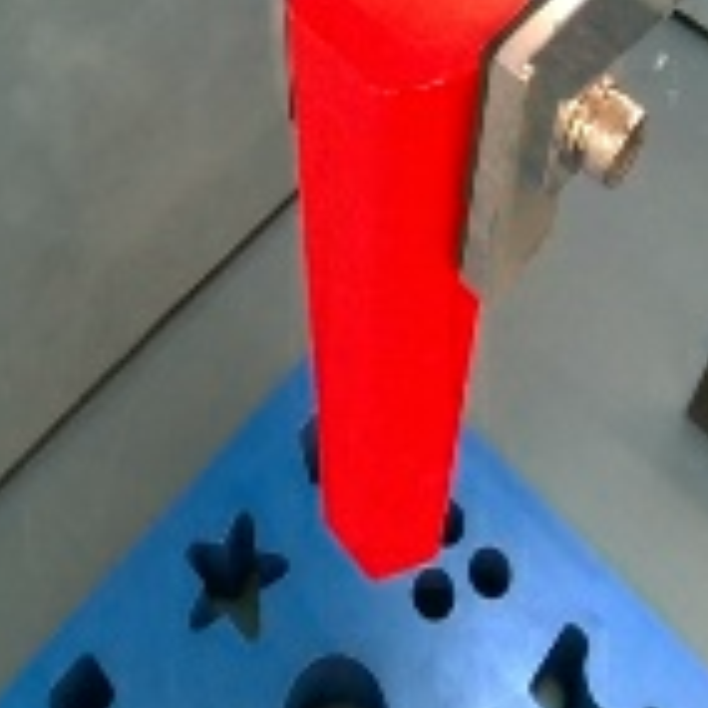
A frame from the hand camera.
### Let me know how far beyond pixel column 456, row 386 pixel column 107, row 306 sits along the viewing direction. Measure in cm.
26 centimeters

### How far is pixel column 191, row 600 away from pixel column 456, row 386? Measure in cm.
20 centimeters

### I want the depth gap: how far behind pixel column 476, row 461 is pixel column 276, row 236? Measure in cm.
13 centimeters

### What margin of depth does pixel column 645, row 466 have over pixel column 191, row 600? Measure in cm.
8 centimeters

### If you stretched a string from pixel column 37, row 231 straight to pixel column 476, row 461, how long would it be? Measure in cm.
25 centimeters

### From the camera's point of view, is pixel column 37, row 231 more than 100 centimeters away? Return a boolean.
false

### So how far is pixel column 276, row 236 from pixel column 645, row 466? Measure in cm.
24 centimeters

